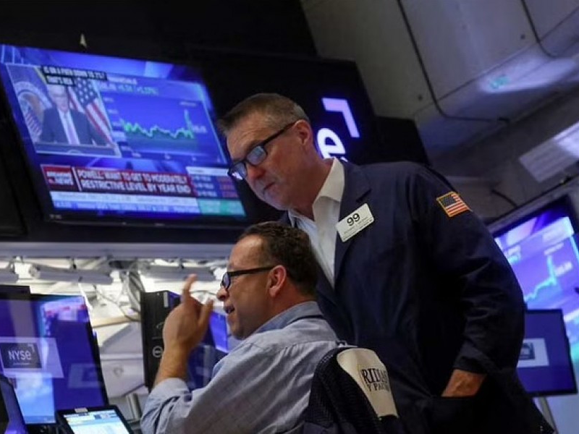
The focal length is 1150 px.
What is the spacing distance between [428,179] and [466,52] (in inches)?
147

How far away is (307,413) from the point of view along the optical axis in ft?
6.91

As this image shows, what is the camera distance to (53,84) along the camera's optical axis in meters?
4.99

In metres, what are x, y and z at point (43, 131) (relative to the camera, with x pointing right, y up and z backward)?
(-1.04, 0.36, -4.85)

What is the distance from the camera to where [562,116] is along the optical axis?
6.54 meters

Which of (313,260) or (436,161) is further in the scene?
(436,161)

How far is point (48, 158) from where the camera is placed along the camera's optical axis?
15.7 feet

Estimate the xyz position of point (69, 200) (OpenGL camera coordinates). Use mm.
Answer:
(-915, 68, -4763)

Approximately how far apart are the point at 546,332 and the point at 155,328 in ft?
8.37

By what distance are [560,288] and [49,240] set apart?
110 inches

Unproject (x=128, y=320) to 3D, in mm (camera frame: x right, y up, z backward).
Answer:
(-664, -425, -4731)

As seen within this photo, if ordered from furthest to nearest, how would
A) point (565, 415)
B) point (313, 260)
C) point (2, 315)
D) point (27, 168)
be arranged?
point (565, 415) → point (27, 168) → point (2, 315) → point (313, 260)

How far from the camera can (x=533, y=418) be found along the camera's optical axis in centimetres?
247

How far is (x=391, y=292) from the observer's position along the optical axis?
2.56m

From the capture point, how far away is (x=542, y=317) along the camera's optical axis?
538 cm

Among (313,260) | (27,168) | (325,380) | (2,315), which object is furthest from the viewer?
(27,168)

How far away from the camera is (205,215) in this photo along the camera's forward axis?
205 inches

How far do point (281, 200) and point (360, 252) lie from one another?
0.82 ft

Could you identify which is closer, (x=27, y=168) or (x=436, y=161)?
(x=27, y=168)

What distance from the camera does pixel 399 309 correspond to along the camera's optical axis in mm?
2534

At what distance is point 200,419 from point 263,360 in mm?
163

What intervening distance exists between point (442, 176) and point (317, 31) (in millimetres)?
4407

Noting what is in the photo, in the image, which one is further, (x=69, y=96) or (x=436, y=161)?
(x=436, y=161)
